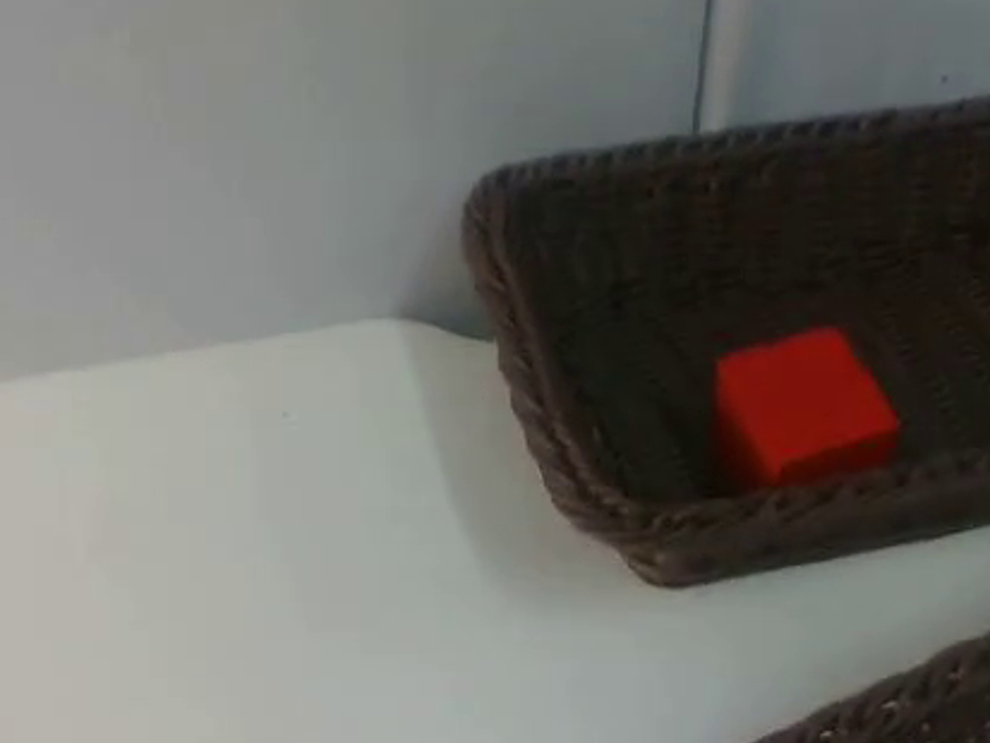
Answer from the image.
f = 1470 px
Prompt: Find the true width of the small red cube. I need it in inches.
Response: 2.3 in

